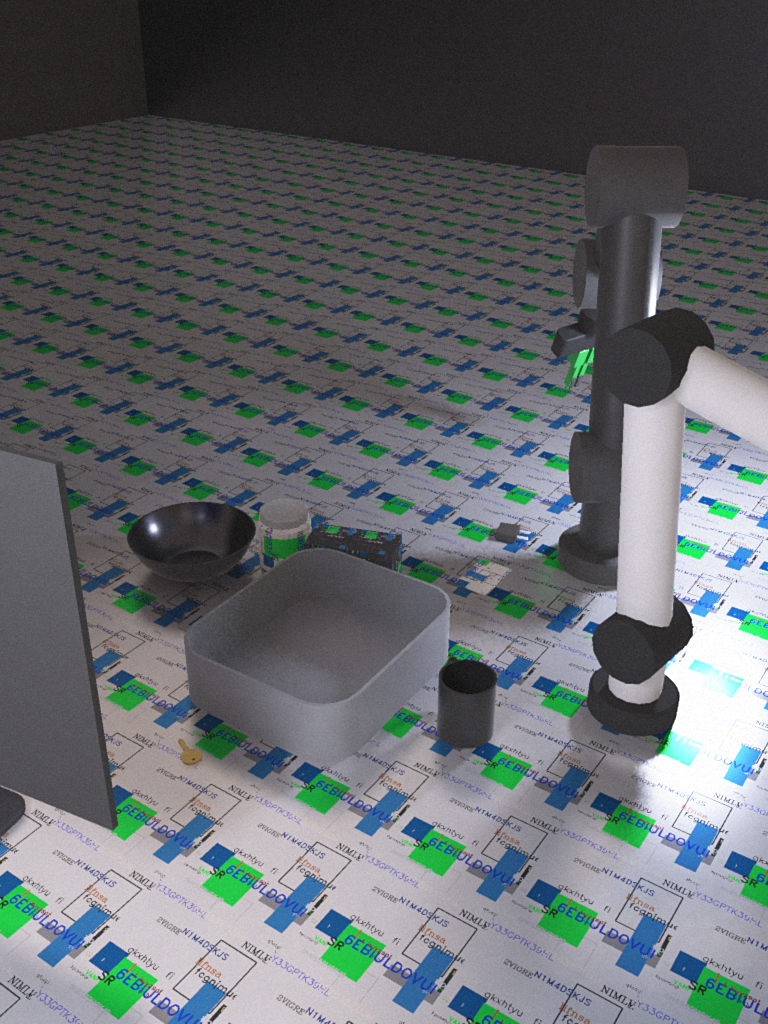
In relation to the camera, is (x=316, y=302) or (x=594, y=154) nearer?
(x=594, y=154)

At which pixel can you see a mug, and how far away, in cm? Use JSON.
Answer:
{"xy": [462, 710], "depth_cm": 124.9}

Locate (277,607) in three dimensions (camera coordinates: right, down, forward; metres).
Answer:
(-0.150, 0.135, 1.502)

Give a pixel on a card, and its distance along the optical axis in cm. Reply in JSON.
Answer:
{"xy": [483, 577], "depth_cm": 160.8}

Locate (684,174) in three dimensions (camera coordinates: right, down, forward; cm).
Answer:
(39.5, -44.4, 140.0)

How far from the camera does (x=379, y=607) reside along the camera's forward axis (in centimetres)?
150.6

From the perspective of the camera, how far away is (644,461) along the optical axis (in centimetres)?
115.9

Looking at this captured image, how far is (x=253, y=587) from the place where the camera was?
1437mm

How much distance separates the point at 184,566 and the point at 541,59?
3256mm

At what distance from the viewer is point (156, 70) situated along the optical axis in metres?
5.180

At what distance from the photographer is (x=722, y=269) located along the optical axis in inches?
120.04

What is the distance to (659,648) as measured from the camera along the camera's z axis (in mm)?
1237

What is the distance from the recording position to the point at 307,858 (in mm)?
1125

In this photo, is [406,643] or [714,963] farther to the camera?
[406,643]

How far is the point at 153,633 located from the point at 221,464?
52.4 centimetres

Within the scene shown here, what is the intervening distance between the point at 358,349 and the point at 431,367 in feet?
0.647

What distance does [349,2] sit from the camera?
174.84 inches

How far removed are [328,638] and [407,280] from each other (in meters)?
1.680

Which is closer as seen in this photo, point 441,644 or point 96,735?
point 96,735
